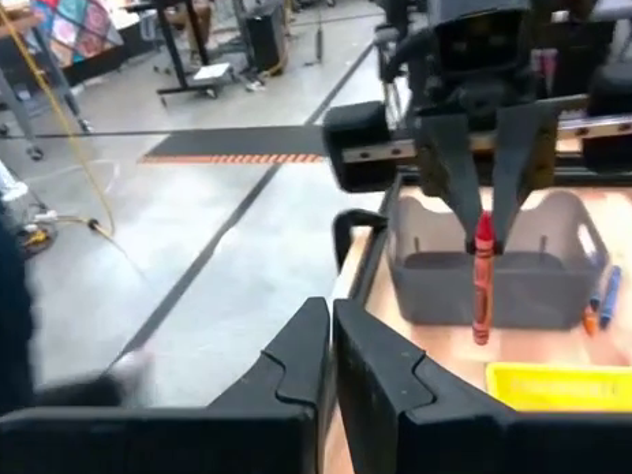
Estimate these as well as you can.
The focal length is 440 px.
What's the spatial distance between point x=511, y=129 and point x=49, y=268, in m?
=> About 2.55m.
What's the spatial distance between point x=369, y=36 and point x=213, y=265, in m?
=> About 3.75m.
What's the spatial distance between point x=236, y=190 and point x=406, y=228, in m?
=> About 2.13m.
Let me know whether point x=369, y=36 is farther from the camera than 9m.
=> No.
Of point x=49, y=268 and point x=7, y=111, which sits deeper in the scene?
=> Point x=7, y=111.
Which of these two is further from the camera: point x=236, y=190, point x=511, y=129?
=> Point x=236, y=190.
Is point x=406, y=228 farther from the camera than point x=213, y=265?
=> No.
